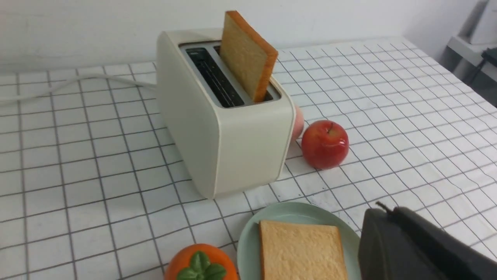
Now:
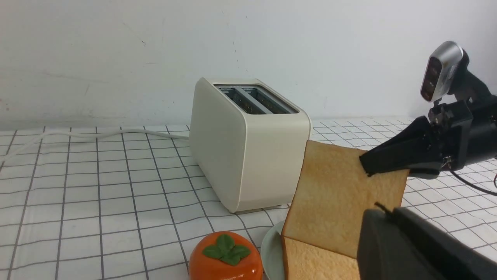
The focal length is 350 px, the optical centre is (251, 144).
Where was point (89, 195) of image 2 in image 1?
[51, 179]
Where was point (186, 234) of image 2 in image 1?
[160, 228]
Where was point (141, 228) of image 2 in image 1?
[112, 223]
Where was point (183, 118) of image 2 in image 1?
[151, 53]
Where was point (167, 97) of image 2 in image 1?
[130, 31]
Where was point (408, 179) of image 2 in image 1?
[391, 135]
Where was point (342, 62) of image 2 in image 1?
out of view
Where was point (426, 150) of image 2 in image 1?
moved
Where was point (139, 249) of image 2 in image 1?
[112, 250]
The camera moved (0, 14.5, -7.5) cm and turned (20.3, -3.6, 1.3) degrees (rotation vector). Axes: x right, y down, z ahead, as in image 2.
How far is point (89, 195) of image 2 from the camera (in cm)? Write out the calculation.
Same point in image 1: (51, 179)
Lens distortion: small
Without the rotation = (51, 179) rotated by (-20.3, 3.6, -1.3) degrees = (62, 316)
Parallax in y = 316 - 195 = 121 px
Pixels from centre = 316 - 144 = 172 px
Depth = (focal length × move down - pixels from centre × move ahead) / parallax = (350 × 14.5 - 172 × (-7.5)) / 121 = (5075 - (-1290)) / 121 = 6365 / 121 = 52.6 cm
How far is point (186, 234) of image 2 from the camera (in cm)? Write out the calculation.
Same point in image 1: (160, 228)
Lens distortion: small
Without the rotation = (160, 228) rotated by (-20.3, 3.6, -1.3) degrees = (174, 378)
Parallax in y = 378 - 234 = 144 px
Pixels from centre = 378 - 144 = 234 px
Depth = (focal length × move down - pixels from centre × move ahead) / parallax = (350 × 14.5 - 234 × (-7.5)) / 144 = (5075 - (-1755)) / 144 = 6830 / 144 = 47.4 cm
